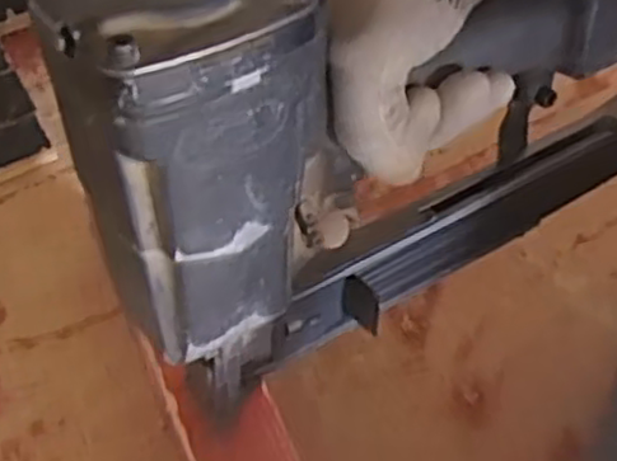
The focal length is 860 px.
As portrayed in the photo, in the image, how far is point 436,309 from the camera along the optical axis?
0.533 meters

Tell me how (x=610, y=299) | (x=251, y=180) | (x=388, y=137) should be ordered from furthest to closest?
(x=610, y=299) > (x=388, y=137) > (x=251, y=180)

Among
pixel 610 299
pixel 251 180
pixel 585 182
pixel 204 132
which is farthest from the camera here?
pixel 610 299

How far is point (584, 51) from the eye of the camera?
14.74 inches

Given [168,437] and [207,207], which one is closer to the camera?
[207,207]

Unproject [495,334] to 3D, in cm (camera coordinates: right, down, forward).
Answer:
(11.2, 6.3, 53.5)

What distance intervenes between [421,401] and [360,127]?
0.252 m

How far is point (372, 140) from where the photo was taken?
12.16 inches

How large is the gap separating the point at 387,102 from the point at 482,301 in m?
0.264

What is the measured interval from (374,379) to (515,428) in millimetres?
85

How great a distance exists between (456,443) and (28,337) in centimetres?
25.4

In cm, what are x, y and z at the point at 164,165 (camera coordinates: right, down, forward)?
(-4.3, -1.9, 25.3)

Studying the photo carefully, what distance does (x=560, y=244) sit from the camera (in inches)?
22.97

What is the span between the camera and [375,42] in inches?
11.46

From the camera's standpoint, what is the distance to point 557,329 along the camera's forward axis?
0.543 m

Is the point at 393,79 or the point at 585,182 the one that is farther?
the point at 585,182

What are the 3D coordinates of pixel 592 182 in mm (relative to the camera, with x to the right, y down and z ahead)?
(160, -28, 501)

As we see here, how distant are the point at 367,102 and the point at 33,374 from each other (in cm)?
28.3

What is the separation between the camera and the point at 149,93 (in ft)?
0.759

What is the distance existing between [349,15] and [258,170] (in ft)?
0.215

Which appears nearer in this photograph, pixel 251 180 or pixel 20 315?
pixel 251 180

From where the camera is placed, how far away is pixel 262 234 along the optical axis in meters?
0.299

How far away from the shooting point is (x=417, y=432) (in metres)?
0.504
